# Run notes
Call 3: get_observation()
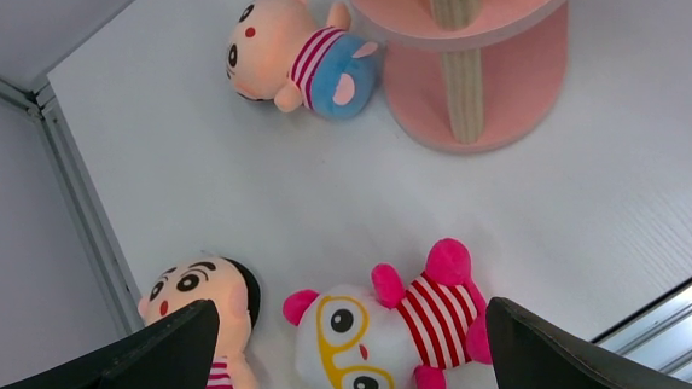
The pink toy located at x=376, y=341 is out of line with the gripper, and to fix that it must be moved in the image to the left.
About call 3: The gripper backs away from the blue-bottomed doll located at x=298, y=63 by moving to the right.
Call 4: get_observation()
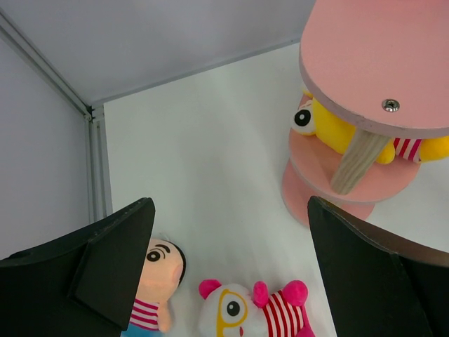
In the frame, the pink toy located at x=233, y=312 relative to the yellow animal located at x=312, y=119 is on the left.
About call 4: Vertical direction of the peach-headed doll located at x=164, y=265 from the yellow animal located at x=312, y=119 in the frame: down
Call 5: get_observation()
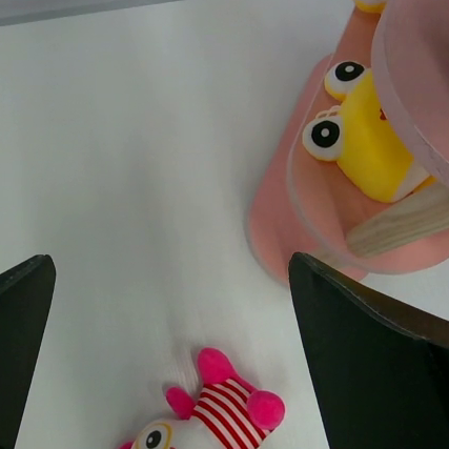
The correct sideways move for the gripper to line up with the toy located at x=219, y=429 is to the right.
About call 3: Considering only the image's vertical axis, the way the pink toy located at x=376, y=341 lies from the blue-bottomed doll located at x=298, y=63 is down.
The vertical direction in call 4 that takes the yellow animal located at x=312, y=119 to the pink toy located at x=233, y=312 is down.
